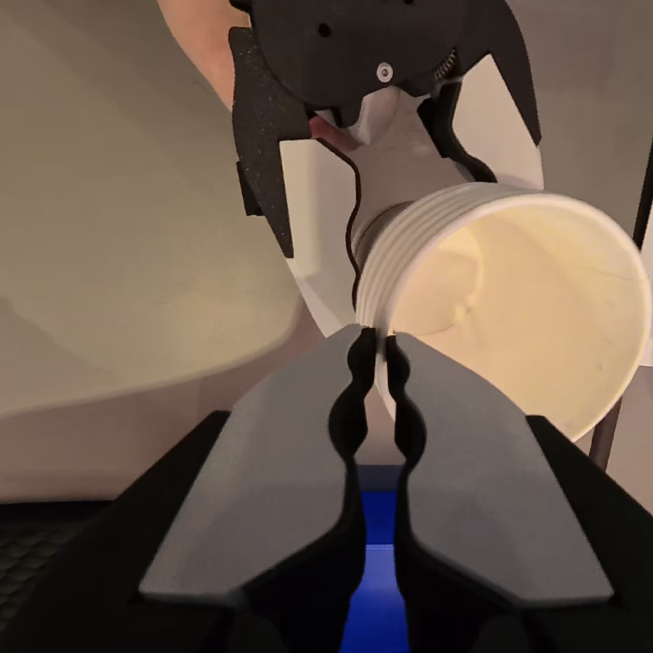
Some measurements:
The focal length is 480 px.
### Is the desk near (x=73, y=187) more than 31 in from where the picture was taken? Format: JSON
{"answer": false}

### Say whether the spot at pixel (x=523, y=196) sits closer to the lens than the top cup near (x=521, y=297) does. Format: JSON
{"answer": true}

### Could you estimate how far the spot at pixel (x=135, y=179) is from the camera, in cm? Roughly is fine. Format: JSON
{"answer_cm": 37}

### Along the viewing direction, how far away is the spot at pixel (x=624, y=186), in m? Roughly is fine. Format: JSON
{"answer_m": 0.39}

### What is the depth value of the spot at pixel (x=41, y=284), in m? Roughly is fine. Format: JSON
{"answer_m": 0.38}

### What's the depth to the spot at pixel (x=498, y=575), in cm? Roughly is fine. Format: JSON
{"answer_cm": 6}

